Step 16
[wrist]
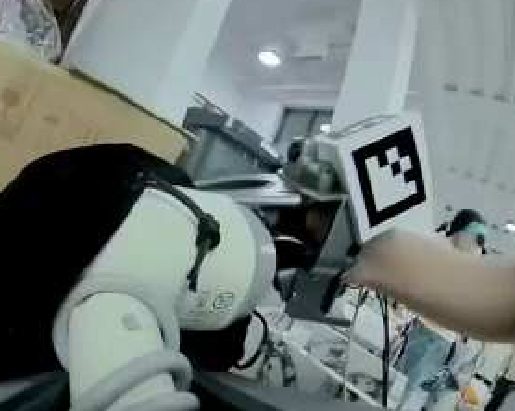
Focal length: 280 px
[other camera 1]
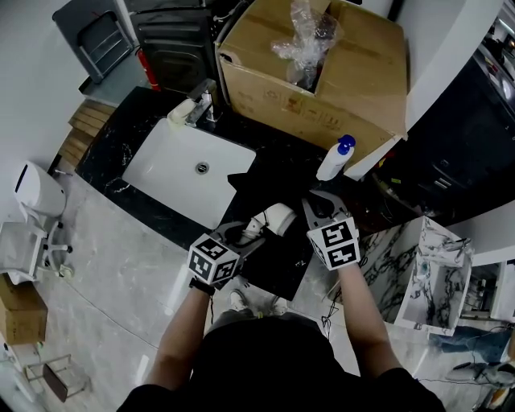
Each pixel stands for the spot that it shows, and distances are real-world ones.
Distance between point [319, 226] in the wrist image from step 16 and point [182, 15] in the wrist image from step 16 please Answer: 77.8 centimetres
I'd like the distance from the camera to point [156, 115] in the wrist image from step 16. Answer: 40.3 centimetres
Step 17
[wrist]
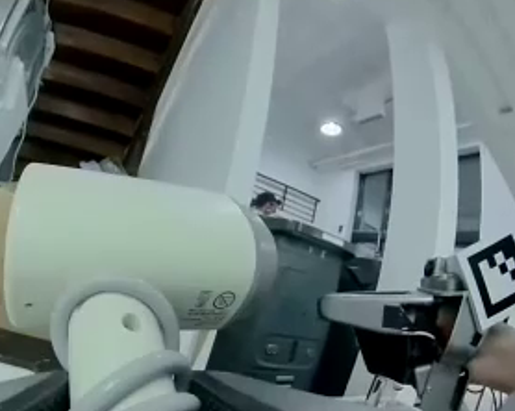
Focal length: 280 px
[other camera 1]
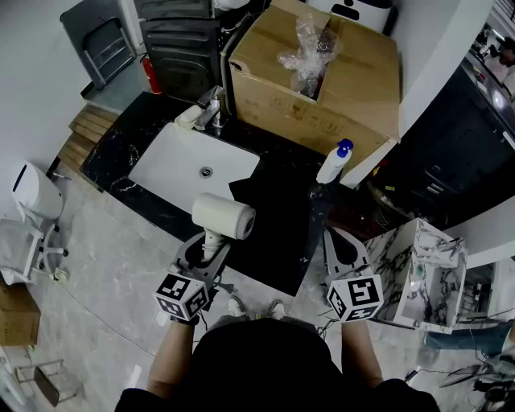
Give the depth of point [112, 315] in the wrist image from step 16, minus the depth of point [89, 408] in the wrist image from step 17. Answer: 2.6 centimetres
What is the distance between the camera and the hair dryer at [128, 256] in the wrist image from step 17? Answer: 10.0 centimetres
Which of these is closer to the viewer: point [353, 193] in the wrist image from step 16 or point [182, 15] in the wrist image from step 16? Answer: point [353, 193] in the wrist image from step 16
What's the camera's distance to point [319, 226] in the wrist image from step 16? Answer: 20.8 centimetres
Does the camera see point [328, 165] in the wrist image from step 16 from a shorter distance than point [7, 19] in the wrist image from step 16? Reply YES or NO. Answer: YES
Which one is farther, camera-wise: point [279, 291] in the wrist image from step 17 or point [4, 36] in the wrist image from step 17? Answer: point [279, 291] in the wrist image from step 17
